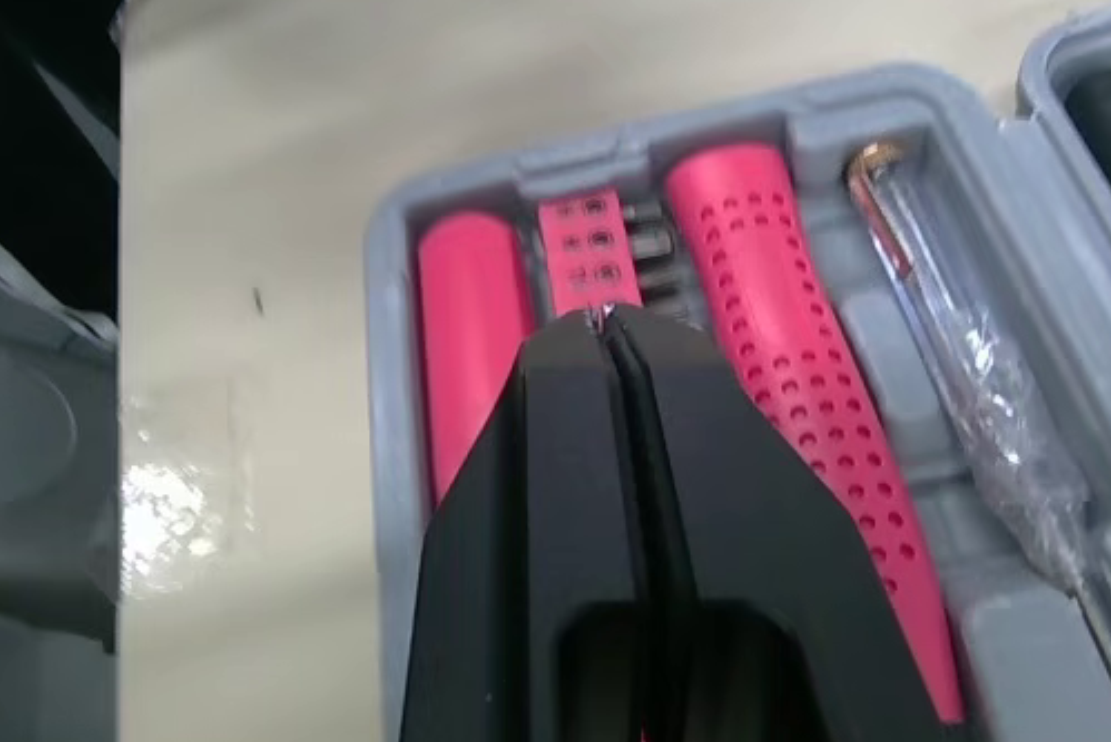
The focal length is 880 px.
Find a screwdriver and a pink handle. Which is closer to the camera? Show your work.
Screwdriver: at (1029, 480), depth ≈ 13.0 cm
Pink handle: at (731, 194), depth ≈ 16.3 cm
Compare the depths: 13.0 < 16.3
Closer: screwdriver
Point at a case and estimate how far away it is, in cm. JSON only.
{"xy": [1074, 275], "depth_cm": 14.2}
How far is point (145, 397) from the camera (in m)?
0.186
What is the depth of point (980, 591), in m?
0.125
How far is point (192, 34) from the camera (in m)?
0.250
